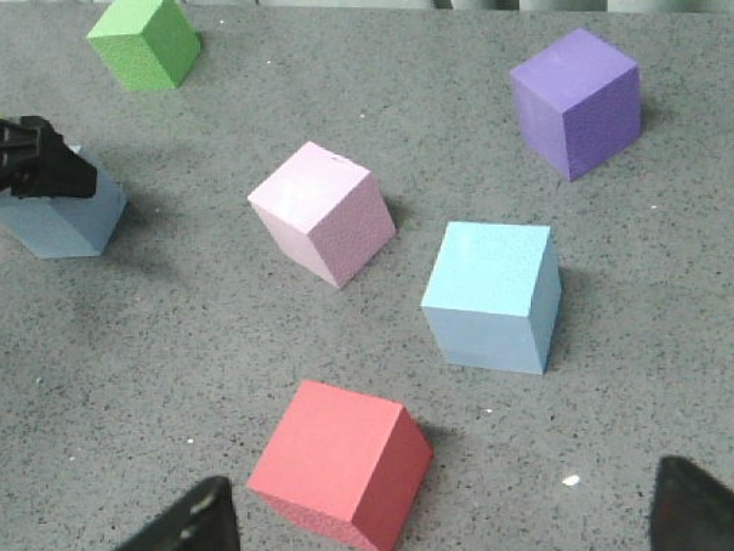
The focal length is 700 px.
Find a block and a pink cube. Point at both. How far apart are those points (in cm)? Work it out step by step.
Block: at (577, 89), depth ≈ 44.2 cm
Pink cube: at (322, 208), depth ≈ 43.8 cm
Difference in the image plane ≈ 17.5 cm
Depth difference = 44.2 - 43.8 = 0.4 cm
Total distance = √(difference in the image plane² + depth difference²) = √(17.5² + 0.4²) = 17.5 cm
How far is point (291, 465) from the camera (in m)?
0.342
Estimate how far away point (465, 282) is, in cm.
37.5
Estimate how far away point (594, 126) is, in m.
0.456
